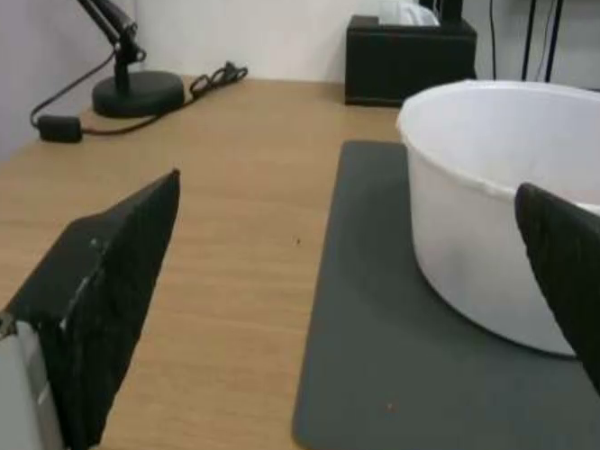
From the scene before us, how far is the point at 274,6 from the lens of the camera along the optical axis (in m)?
0.800

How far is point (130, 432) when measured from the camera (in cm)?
25.6

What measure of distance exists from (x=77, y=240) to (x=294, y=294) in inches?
10.20

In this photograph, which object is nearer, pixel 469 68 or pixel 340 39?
pixel 469 68

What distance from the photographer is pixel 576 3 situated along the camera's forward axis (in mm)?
2568

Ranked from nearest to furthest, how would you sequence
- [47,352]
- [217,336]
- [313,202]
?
[47,352]
[217,336]
[313,202]

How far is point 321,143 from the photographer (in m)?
0.585

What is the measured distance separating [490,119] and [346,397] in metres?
0.276

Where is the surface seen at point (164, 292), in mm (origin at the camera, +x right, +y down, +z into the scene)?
(-108, 40, 352)

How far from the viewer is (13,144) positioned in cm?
94.8

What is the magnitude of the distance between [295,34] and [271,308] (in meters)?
0.570

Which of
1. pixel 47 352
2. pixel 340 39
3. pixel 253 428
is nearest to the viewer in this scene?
pixel 47 352

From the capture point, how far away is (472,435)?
249 mm

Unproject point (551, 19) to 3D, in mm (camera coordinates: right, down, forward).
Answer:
(1560, -956, 2602)

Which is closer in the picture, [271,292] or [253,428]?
[253,428]

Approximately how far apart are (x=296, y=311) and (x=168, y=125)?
1.310 ft

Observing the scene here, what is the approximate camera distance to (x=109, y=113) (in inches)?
26.25

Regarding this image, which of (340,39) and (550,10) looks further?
(550,10)

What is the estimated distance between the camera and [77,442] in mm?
81

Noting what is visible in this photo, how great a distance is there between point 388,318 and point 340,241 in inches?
3.64

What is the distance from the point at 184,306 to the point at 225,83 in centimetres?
52.5

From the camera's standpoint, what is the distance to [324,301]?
0.337 m

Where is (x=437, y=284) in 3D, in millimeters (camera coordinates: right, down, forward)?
(104, 34, 329)
